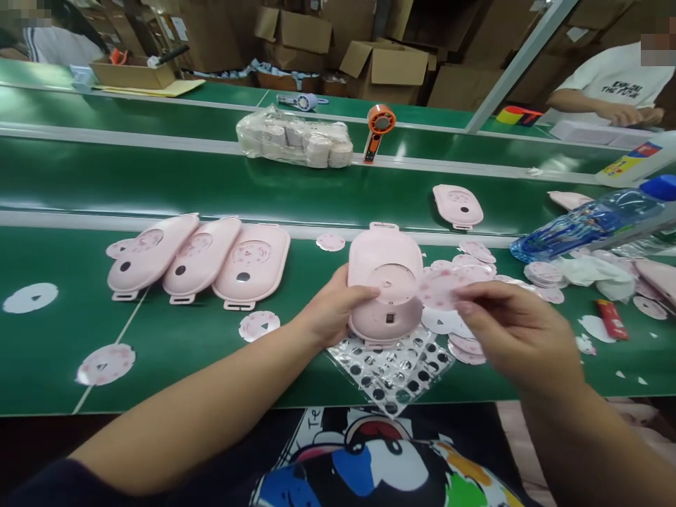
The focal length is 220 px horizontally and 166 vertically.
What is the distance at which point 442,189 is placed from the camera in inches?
20.41

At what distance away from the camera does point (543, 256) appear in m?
0.393

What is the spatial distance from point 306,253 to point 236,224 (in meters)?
0.123

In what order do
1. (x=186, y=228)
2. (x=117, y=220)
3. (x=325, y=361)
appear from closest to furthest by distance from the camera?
(x=325, y=361)
(x=186, y=228)
(x=117, y=220)

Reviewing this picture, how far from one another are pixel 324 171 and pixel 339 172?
4.0 centimetres

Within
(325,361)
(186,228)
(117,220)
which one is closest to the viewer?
(325,361)

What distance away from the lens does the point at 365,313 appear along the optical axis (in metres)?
0.242

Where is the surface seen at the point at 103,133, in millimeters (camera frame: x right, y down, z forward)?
(-513, -345, 479)

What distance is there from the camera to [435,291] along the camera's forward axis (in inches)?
7.92

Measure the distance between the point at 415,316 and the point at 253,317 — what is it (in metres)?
0.209

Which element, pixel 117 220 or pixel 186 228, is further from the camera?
pixel 117 220

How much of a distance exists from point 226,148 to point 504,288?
65.1 centimetres

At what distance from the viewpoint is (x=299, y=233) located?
402 millimetres

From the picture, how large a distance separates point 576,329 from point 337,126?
0.707 meters

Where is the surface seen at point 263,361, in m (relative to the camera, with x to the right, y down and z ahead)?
(-0.068, 0.129, 0.198)

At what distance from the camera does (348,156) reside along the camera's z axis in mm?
532

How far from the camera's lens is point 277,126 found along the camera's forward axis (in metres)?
0.508

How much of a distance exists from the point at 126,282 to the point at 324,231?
30.1 centimetres

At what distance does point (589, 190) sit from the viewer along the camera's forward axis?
73.2cm

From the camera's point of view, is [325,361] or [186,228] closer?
[325,361]

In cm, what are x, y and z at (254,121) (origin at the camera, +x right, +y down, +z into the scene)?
(-18.2, -38.2, 48.2)

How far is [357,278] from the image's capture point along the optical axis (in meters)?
0.247
